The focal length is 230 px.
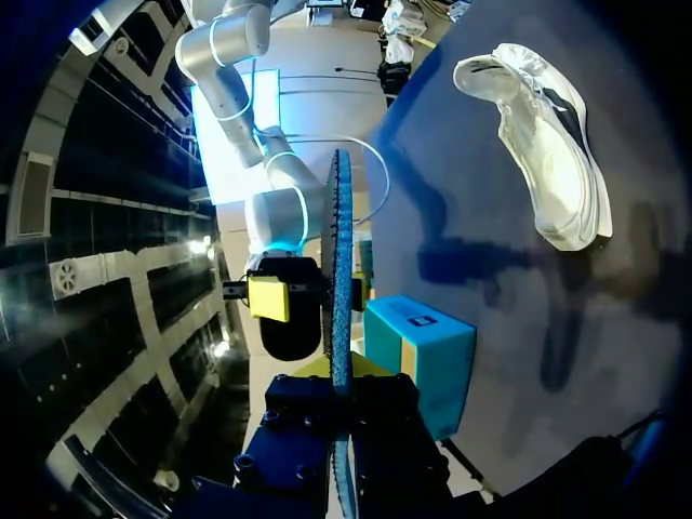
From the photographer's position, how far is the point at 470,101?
297 mm

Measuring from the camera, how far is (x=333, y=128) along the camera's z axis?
6.422 feet

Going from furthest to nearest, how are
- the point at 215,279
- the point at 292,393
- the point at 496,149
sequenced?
1. the point at 215,279
2. the point at 496,149
3. the point at 292,393

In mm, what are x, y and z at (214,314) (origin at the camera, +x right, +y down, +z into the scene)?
(-3401, 1292, 5249)

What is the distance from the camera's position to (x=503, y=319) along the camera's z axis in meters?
0.31

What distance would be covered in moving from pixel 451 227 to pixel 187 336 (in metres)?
5.46

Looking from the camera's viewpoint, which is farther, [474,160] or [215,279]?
[215,279]

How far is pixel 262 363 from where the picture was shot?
8.358 ft

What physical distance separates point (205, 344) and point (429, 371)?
585.1 cm

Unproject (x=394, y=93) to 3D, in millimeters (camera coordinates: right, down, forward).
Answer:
(519, -1770, 1832)

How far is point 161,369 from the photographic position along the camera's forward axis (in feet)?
9.92

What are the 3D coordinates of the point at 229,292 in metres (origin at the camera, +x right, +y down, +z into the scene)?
(-0.104, 0.025, 0.190)

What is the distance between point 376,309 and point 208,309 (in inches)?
225.39

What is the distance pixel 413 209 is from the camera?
2.001ft

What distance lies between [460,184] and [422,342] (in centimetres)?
31.3

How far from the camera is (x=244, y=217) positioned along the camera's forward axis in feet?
6.72

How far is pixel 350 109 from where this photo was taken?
192.4 cm

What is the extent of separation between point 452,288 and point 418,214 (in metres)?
0.23

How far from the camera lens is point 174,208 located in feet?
12.77

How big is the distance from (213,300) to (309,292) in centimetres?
615.2

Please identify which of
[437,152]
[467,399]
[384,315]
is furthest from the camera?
[384,315]

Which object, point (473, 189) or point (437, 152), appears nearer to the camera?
point (473, 189)
